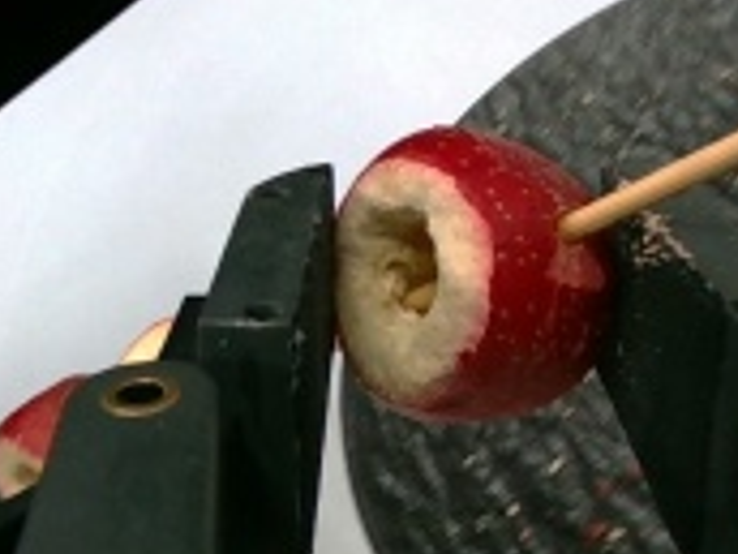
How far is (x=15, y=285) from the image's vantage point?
38.2 centimetres

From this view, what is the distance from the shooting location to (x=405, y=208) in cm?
9.5

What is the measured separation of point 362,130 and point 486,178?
0.782 ft

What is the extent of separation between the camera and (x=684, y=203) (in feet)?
0.30

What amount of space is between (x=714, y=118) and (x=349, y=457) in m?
0.12

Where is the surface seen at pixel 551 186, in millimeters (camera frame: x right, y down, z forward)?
(19, -9, 94)

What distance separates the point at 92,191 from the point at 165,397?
34.7cm

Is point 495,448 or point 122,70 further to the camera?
point 122,70

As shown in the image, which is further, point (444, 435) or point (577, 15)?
point (577, 15)

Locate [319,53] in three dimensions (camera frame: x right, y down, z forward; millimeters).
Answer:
(-20, -92, 377)

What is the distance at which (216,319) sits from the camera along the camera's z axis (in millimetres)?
76

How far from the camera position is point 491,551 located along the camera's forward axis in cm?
18.5

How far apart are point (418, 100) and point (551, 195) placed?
0.23 m

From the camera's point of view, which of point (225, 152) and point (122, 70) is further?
point (122, 70)

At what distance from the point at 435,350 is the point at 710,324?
0.03 m

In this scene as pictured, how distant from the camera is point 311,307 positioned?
85mm

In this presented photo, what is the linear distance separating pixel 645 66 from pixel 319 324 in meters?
0.19

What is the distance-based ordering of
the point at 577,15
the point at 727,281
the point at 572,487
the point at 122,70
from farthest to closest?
the point at 122,70
the point at 577,15
the point at 572,487
the point at 727,281

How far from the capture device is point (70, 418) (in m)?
0.07

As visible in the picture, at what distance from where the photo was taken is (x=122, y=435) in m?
0.07

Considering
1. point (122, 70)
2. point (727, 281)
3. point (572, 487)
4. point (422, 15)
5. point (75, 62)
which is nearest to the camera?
point (727, 281)

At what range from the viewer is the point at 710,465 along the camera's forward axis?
77mm

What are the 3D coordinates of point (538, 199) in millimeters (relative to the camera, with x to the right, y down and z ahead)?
(17, -8, 92)
